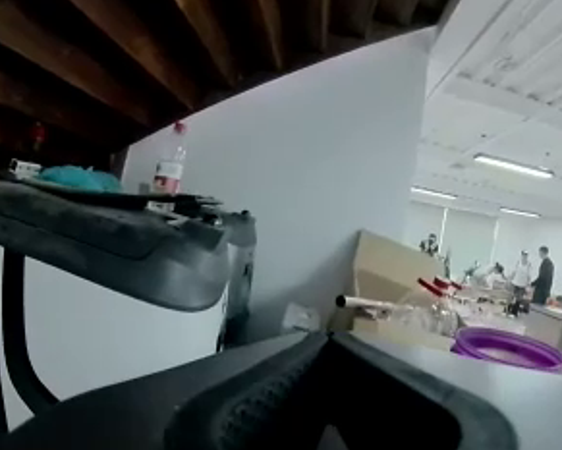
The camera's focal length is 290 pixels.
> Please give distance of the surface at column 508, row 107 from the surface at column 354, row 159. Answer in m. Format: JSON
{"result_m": 1.79}
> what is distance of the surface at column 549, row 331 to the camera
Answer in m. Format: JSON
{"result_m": 3.06}
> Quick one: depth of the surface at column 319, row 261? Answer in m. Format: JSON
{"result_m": 1.63}
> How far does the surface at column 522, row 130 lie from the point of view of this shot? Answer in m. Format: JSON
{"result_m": 2.42}
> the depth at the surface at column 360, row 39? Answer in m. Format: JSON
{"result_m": 1.46}
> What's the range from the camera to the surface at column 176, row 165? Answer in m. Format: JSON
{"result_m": 0.70}
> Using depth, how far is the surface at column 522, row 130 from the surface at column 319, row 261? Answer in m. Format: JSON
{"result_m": 2.81}
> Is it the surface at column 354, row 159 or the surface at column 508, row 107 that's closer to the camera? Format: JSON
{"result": "surface at column 354, row 159"}
